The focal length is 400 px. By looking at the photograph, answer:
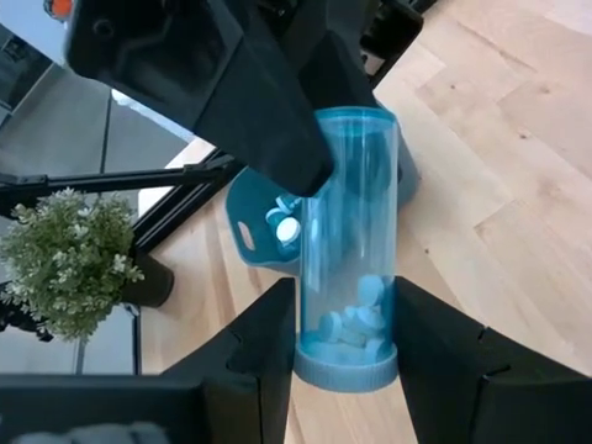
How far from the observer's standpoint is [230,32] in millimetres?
92

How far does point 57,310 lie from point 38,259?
6.5 centimetres

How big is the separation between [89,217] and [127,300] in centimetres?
13.7

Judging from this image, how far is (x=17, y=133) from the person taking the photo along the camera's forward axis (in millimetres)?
5214

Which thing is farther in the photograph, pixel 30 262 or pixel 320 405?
pixel 30 262

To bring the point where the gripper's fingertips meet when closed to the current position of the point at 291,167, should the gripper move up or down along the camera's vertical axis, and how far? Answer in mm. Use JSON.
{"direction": "up", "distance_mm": 31}

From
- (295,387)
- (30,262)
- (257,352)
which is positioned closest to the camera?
(257,352)

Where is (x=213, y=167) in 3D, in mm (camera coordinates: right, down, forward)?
(-125, -84, 609)

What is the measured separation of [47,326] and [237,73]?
523 mm

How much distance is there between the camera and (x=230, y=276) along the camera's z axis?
0.533m

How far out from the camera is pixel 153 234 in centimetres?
67.4

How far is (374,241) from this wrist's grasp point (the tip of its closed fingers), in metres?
0.022

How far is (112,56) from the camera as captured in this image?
0.111m

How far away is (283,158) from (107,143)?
384.6 cm

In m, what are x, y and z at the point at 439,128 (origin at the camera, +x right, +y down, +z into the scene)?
(0.155, -0.100, 0.427)

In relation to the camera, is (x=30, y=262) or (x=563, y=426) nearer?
(x=563, y=426)

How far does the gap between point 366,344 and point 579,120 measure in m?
0.357

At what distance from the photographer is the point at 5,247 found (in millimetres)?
475

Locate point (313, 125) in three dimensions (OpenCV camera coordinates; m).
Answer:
(0.004, -0.021, 0.087)

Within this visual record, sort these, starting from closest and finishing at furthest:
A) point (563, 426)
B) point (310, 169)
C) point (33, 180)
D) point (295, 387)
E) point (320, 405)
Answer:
1. point (563, 426)
2. point (310, 169)
3. point (320, 405)
4. point (295, 387)
5. point (33, 180)

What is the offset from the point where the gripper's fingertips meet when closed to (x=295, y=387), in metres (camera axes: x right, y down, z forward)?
(-0.012, 0.147, 0.288)

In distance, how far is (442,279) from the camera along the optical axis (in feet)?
1.155

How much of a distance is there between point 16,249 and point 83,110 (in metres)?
4.372

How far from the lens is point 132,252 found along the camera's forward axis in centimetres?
54.2

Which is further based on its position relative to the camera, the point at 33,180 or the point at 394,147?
the point at 33,180

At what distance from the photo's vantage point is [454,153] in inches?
15.80

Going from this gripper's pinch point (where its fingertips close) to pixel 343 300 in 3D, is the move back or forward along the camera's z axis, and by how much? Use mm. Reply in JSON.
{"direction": "back", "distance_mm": 17}
